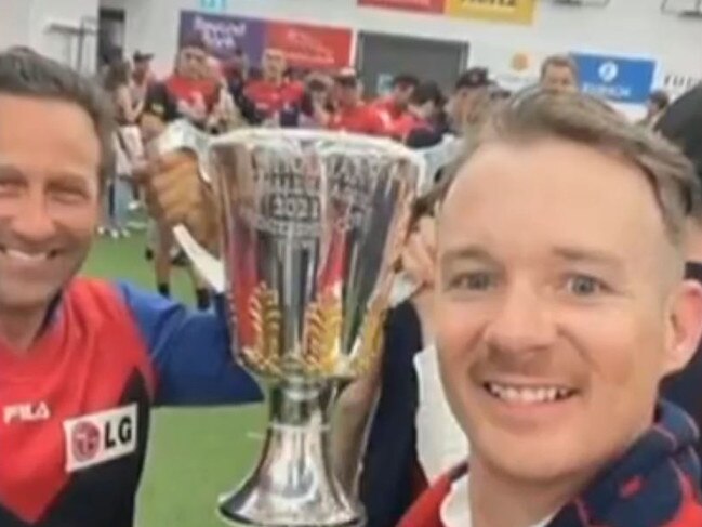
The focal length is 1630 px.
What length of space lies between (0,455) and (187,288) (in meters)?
6.95

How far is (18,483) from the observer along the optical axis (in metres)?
1.62

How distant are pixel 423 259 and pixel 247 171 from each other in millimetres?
320

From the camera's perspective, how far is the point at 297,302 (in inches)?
58.5

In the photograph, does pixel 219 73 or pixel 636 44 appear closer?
pixel 219 73

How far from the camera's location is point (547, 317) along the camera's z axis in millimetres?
954

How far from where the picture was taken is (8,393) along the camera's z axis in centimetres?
164

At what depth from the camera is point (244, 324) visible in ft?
4.93

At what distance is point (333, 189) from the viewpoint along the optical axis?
56.6 inches

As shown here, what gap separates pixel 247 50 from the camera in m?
17.2

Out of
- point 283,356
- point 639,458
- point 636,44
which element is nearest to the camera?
point 639,458

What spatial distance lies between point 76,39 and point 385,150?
14.0 m

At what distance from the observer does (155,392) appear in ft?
5.83

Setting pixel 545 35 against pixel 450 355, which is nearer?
pixel 450 355

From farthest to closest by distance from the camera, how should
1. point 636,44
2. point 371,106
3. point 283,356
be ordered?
point 636,44 → point 371,106 → point 283,356

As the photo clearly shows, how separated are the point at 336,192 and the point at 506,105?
0.39 m

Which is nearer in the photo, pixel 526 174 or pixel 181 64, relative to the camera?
pixel 526 174

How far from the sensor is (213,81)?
1059 centimetres

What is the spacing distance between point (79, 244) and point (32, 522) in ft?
0.94

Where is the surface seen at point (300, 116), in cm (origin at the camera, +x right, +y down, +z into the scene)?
(-35, -101, 1120)

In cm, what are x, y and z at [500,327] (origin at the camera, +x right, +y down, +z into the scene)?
(9, 4, 96)

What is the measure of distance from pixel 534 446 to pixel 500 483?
0.17ft

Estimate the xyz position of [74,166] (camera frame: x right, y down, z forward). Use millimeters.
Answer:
(-267, -94, 1567)
